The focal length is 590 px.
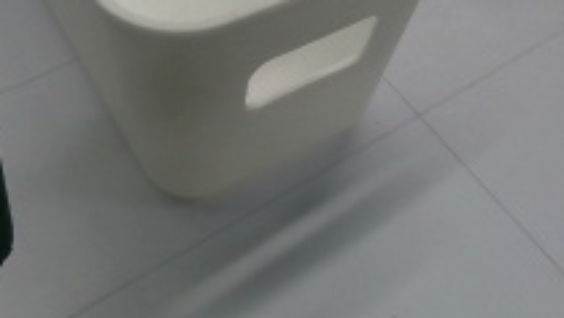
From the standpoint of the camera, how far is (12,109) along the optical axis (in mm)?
215

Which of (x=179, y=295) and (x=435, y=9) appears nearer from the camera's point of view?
(x=179, y=295)

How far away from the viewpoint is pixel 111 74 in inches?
6.20

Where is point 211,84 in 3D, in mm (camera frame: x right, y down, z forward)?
(-17, -17, 138)

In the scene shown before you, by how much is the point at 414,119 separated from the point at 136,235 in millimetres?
113

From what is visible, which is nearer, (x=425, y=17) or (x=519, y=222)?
(x=519, y=222)

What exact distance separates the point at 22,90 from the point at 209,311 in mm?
112

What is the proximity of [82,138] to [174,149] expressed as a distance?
6.3 cm

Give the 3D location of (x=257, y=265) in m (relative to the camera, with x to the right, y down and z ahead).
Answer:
(-0.008, 0.035, 0.193)

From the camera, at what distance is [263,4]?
0.405 ft

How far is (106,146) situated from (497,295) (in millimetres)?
145

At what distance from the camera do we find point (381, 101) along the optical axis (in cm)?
23.3

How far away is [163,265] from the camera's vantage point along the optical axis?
0.621 ft

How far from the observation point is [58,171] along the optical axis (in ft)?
0.67

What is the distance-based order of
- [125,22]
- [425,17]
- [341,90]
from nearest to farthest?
[125,22] → [341,90] → [425,17]

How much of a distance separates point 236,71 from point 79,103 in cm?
10.4

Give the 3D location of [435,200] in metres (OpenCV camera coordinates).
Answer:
(0.055, 0.015, 0.212)

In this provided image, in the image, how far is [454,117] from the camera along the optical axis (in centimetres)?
23.2

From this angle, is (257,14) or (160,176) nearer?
(257,14)

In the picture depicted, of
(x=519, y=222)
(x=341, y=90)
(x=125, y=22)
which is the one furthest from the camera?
(x=519, y=222)

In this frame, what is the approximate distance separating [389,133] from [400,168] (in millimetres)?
15

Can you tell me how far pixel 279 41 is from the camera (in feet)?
0.45

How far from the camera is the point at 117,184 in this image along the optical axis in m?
0.20
